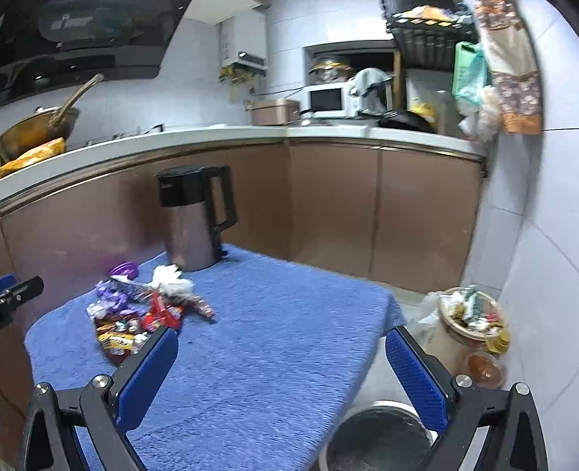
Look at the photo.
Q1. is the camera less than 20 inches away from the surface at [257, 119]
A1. No

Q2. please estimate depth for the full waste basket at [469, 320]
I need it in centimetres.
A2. 61.4 centimetres

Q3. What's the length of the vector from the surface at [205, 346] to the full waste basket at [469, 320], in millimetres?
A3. 775 millimetres

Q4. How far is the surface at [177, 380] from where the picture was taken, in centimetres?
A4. 26.8 centimetres

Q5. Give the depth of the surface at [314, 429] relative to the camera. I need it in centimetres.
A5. 20.8 centimetres

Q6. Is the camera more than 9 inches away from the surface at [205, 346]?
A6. Yes

